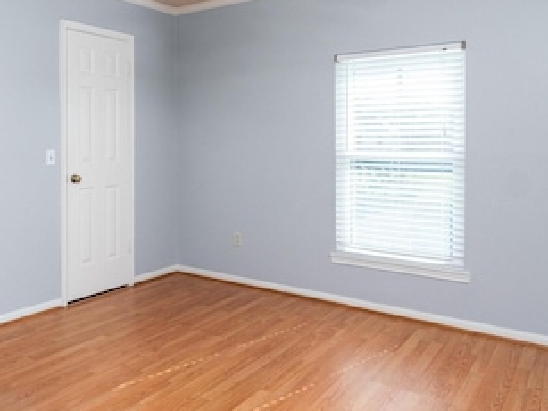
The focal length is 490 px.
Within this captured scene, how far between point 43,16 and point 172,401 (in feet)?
9.37

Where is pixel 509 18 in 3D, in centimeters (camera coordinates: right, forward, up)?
(151, 328, 122)

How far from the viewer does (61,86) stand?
3645 millimetres

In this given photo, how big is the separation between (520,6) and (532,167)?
1.03 meters

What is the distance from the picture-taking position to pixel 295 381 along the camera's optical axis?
2769mm

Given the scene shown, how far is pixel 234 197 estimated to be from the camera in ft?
14.9

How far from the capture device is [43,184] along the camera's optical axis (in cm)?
360

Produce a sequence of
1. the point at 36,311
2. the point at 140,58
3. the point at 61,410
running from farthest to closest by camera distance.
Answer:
the point at 140,58
the point at 36,311
the point at 61,410

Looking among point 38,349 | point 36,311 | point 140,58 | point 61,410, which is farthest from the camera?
point 140,58

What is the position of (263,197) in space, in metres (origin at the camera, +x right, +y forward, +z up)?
(-0.12, 4.38, 0.08)

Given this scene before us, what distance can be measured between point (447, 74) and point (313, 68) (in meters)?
1.03

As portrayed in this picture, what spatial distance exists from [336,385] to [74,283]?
2261 millimetres

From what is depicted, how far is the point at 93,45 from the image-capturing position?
3.88m

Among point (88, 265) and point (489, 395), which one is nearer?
point (489, 395)

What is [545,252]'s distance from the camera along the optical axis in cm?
333

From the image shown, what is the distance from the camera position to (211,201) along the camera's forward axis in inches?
184

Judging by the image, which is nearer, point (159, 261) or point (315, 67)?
point (315, 67)

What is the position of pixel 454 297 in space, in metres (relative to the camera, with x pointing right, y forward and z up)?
(1.22, 3.63, -0.62)

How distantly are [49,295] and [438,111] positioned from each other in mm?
3185

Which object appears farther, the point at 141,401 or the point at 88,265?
the point at 88,265

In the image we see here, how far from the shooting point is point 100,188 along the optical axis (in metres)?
4.07

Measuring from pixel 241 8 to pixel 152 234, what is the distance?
7.41ft

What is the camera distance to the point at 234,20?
14.3ft
